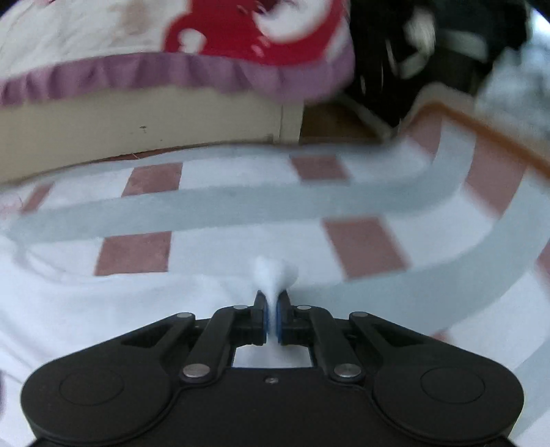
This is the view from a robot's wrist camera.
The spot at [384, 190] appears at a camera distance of 30 centimeters.
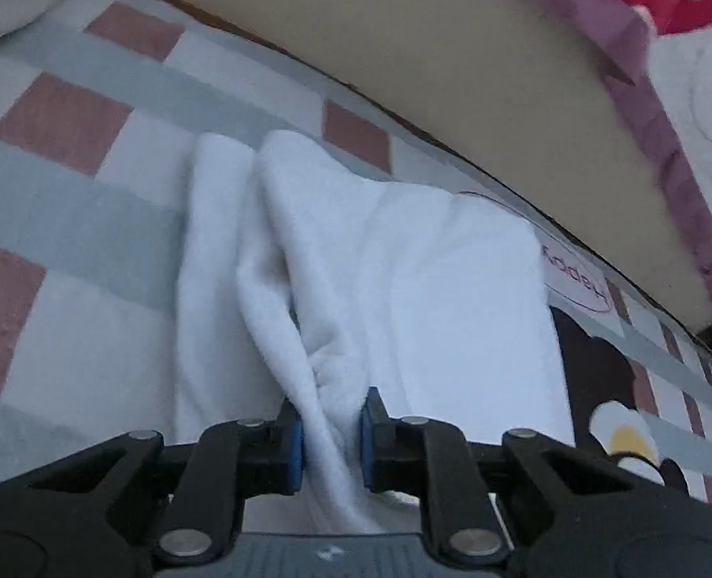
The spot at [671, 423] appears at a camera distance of 51 centimeters.
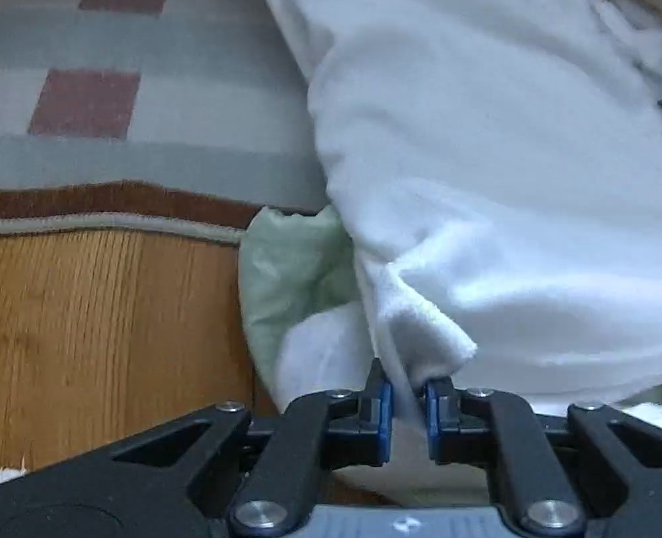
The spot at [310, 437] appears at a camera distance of 8 centimeters.
